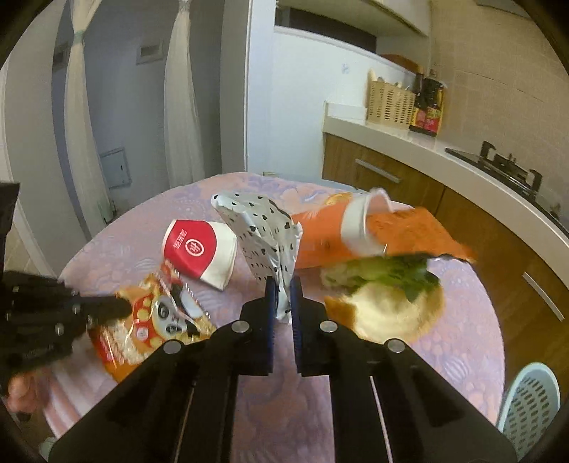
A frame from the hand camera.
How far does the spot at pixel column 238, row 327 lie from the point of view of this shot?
Approximately 0.077 m.
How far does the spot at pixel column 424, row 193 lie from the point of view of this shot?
Approximately 0.379 m.
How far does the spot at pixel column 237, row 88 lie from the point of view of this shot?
Approximately 0.486 m.
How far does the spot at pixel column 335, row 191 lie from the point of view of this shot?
Approximately 0.371 m.
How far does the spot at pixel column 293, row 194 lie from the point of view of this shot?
Approximately 0.358 m.
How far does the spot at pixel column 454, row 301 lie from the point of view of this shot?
Approximately 0.181 m.
